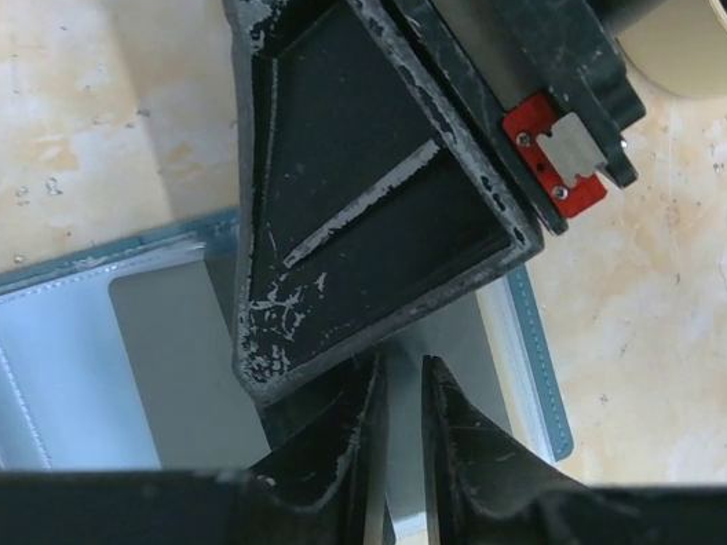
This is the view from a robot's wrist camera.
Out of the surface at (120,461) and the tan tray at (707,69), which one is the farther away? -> the tan tray at (707,69)
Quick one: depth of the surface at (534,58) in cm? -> about 8.3 cm
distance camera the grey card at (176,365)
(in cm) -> about 14.8 cm
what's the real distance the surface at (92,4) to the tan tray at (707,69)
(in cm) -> about 16.8 cm
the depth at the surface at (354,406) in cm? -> about 10.7 cm
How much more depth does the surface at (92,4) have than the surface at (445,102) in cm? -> about 5.7 cm
